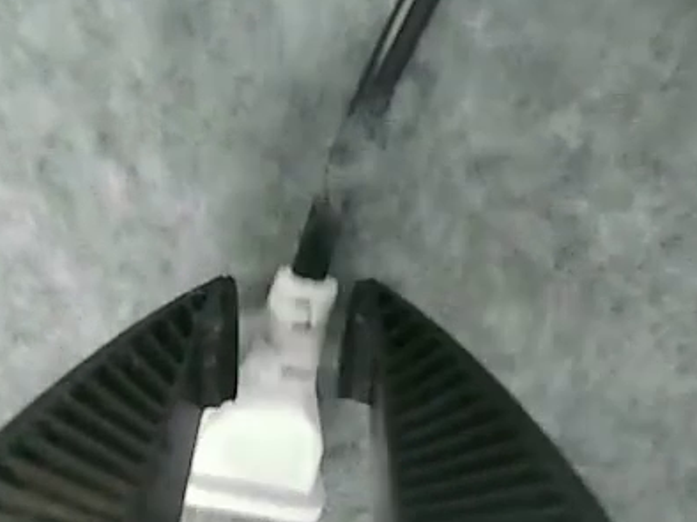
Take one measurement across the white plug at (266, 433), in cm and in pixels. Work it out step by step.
Actual size ≈ 3.6 cm
Edges: (250, 518), (297, 276)
Size in the image = √((297 − 250)² + (518 − 276)²) = 247 px
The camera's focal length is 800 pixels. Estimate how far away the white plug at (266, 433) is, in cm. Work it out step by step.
Depth = focal length × actual size ÷ size in the image = 800 × 3.6 ÷ 247 = 11.7 cm
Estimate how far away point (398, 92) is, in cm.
11.5
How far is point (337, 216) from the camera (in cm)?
12.1
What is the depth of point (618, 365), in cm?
13.1
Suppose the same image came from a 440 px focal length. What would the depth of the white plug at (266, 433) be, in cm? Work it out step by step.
Depth = focal length × actual size ÷ size in the image = 440 × 3.6 ÷ 247 = 6.4 cm
